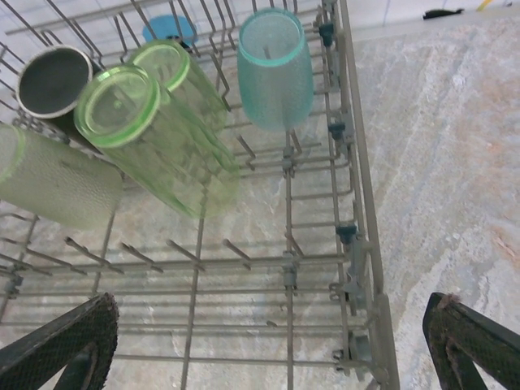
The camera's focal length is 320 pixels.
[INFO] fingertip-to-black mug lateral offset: 21.1 centimeters left.
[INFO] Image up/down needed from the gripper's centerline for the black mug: Up.
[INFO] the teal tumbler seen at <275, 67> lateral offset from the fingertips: 0.5 centimeters right.
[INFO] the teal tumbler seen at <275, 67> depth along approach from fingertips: 19.7 centimeters.
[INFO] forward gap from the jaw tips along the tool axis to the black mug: 25.4 centimeters.
